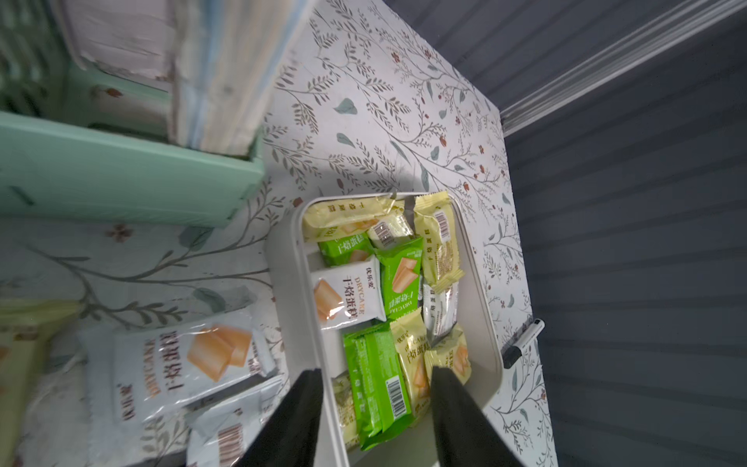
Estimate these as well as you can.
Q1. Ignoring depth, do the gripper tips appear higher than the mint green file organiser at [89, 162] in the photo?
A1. No

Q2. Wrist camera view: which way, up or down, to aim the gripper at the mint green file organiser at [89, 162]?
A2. up

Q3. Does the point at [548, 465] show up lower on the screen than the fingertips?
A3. Yes

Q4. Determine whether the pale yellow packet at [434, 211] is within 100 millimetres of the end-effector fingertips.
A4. No

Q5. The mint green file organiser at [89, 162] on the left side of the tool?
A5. Yes

